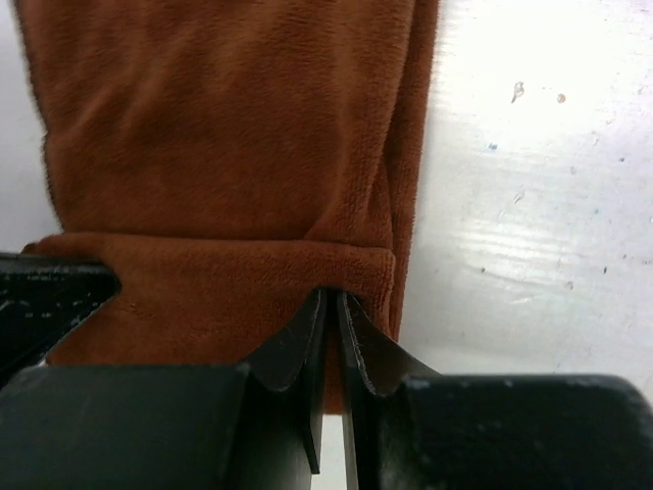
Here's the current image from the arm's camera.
Question: Depth of point 387,196 from the viewer? No need to be exact.
Answer: 0.15 m

Question: Depth of point 512,144 from the viewer? No need to be exact.
Answer: 0.15 m

Question: Depth of point 522,94 from the viewer? No need to be exact.
Answer: 0.14 m

Question: Depth of point 46,243 from the viewer? No need to be exact.
Answer: 0.17 m

Question: Depth of point 340,275 from the viewer? No need to be exact.
Answer: 0.15 m

Question: Depth of point 146,334 from the viewer? No need to be exact.
Answer: 0.17 m

Question: Depth reading at point 429,253? No need to be exact.
Answer: 0.17 m

